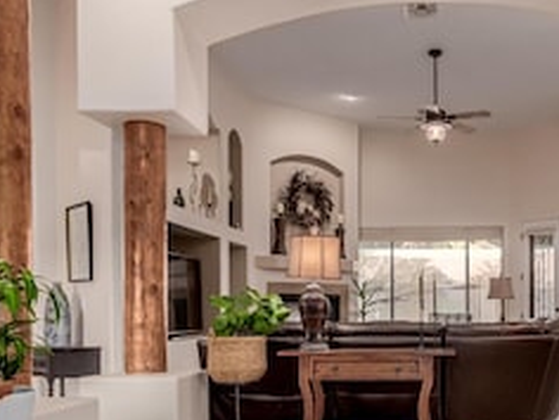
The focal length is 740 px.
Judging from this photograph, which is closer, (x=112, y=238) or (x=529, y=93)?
(x=112, y=238)

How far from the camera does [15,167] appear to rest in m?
3.36

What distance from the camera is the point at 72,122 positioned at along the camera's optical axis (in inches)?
253

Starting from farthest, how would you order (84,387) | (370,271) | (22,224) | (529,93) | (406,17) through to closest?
(370,271) → (529,93) → (406,17) → (84,387) → (22,224)

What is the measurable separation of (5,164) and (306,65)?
5110 millimetres

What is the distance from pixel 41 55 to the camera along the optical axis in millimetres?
6490

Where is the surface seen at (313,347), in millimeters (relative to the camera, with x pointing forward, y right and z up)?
(4827, 231, -904)

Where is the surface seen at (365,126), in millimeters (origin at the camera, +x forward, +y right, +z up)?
(10419, 1236, 1128)

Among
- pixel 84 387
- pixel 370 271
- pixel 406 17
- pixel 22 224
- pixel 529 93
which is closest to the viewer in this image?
pixel 22 224

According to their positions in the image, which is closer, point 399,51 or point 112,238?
point 112,238

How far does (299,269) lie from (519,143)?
615 cm

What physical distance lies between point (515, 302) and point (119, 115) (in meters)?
6.85

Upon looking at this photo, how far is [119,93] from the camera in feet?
15.6

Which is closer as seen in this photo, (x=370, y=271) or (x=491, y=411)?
(x=491, y=411)

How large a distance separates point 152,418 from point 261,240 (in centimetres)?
472

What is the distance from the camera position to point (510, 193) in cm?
1007

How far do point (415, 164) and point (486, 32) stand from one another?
3647 millimetres

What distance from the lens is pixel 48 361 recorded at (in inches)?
189

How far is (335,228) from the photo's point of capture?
9888mm

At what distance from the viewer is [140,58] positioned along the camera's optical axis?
4.76m

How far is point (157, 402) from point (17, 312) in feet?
6.13

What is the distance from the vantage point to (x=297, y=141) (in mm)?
9697

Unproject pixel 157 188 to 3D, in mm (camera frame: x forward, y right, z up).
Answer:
(4912, -720, 109)
